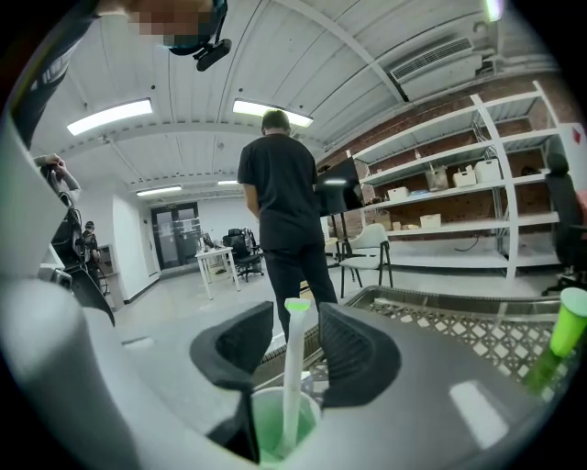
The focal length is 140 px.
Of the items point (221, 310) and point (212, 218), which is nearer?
point (221, 310)

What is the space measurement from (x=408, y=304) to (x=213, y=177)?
4529 mm

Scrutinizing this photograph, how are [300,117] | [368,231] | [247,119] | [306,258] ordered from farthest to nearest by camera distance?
[247,119] → [300,117] → [368,231] → [306,258]

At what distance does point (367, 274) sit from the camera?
1933 mm

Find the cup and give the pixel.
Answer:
[275, 432]

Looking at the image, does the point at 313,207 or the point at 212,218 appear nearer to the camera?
the point at 313,207

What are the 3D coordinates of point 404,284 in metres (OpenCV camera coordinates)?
(1.334, 0.608, 1.364)

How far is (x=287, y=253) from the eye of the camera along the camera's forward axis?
71.8 centimetres

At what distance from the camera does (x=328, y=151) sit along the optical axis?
2.99 m

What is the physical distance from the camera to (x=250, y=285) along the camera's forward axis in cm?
241.5

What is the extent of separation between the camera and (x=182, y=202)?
4234 millimetres

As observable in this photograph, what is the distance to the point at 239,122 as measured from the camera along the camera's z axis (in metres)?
1.93

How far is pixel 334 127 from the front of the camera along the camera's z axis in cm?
248.4

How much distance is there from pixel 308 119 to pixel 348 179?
3.735 feet

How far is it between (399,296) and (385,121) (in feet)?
9.96

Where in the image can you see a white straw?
(293,376)

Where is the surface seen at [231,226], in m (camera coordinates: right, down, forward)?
(-2.435, -0.306, 5.096)

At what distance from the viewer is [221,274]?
3535mm

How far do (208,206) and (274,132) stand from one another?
16.694 feet
